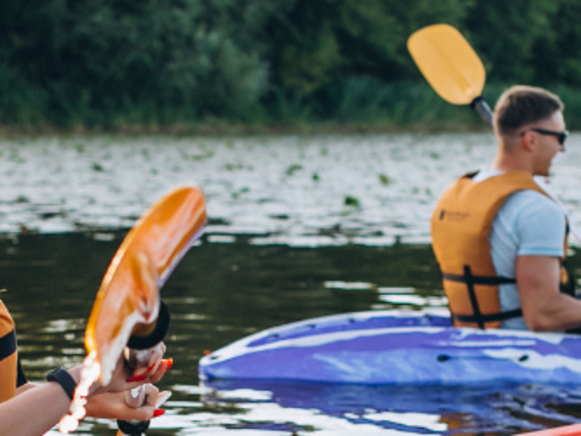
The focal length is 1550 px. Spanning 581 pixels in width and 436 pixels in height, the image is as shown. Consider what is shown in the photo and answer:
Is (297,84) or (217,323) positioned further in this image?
(297,84)

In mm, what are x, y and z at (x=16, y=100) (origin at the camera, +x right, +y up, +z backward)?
(-4657, 2002, -26441)

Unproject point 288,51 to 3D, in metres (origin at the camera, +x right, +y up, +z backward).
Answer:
(-0.04, 3.58, -33.38)

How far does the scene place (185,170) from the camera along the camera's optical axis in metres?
16.8

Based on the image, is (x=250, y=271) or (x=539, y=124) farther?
(x=250, y=271)

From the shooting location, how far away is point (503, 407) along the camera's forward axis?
5.12 m

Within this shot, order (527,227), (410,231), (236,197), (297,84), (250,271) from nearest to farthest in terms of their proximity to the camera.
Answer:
(527,227), (250,271), (410,231), (236,197), (297,84)

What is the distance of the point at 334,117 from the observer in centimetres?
3171

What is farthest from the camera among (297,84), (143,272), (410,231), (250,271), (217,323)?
(297,84)

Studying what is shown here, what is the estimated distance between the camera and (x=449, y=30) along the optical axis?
7221mm

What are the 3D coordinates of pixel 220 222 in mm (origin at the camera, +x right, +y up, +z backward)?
(-498, -31, -11090)

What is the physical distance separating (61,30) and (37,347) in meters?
22.0

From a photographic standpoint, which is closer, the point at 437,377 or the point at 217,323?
the point at 437,377

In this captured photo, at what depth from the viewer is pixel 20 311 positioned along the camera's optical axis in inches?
270

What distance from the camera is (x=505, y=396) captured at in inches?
208

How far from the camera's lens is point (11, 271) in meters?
8.14

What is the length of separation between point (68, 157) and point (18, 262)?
10.3 meters

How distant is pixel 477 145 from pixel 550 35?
17595 mm

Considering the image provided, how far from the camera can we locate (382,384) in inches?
214

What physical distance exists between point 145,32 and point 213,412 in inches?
891

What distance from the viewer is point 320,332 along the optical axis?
18.4 feet

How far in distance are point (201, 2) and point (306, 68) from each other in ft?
19.4

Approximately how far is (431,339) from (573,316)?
499mm
